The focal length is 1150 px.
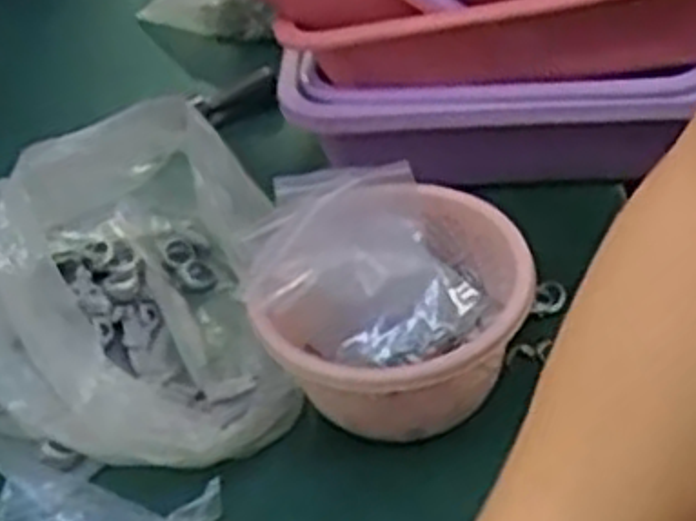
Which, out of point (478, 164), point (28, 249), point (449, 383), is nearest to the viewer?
point (449, 383)

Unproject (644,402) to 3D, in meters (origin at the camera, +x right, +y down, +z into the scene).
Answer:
(0.087, 0.042, 0.334)

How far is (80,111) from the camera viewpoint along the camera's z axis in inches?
46.78

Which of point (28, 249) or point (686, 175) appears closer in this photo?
point (686, 175)

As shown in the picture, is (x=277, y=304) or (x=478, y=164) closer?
(x=277, y=304)

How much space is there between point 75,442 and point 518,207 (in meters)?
0.327

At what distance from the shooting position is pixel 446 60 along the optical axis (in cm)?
69.1

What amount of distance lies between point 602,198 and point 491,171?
0.075 metres

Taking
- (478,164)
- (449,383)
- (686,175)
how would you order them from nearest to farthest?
(686,175) → (449,383) → (478,164)

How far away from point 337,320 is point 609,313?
284mm

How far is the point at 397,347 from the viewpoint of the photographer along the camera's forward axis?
616 mm

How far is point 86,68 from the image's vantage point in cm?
115.8

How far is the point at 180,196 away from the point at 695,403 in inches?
18.67

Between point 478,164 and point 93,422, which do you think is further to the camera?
point 478,164

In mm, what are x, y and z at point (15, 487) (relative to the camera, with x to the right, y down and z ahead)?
(-180, 123, 626)

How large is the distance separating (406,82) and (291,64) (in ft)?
0.246

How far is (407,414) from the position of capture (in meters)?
0.583

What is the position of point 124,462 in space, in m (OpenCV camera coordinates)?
(-0.121, 0.109, 0.624)

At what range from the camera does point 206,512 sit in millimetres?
582

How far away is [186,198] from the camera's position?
75.1 centimetres

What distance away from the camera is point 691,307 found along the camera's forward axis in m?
0.336

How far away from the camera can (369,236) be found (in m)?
0.635

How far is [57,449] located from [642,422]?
407 mm
